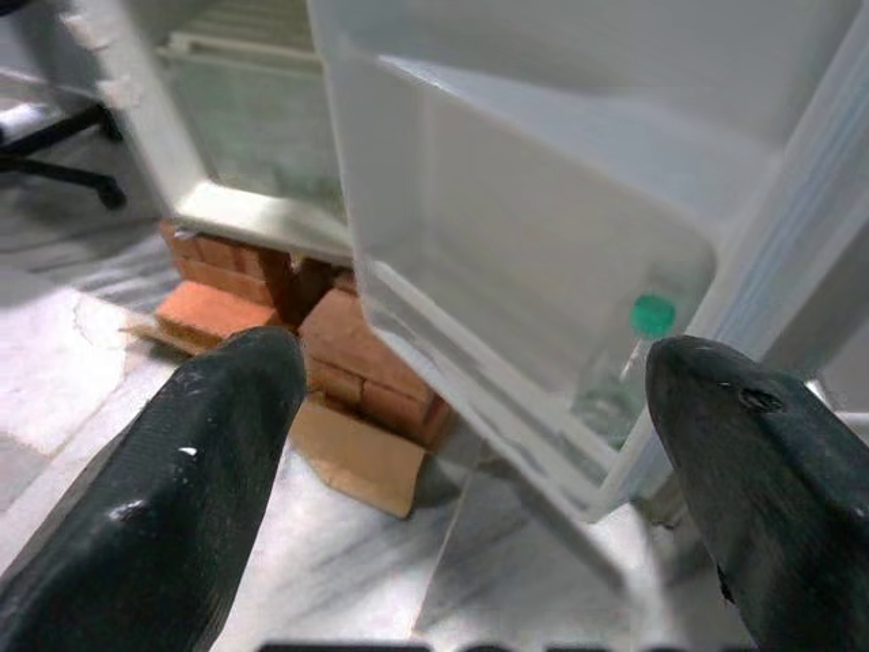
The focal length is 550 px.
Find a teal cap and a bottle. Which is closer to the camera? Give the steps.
Teal cap: at (653, 315), depth ≈ 40.7 cm
Bottle: at (611, 394), depth ≈ 47.0 cm
Compare the depths: 40.7 < 47.0
Closer to the camera: teal cap
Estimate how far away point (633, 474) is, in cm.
45.7
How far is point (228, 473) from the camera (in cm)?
6.9
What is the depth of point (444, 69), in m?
0.386
